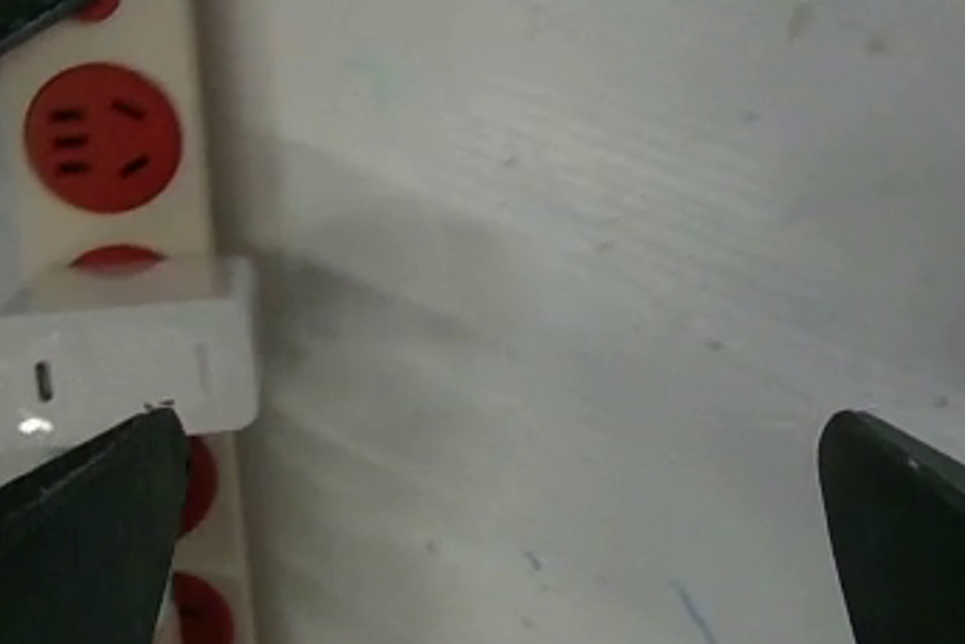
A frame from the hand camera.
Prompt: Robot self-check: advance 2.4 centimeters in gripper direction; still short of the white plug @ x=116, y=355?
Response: yes

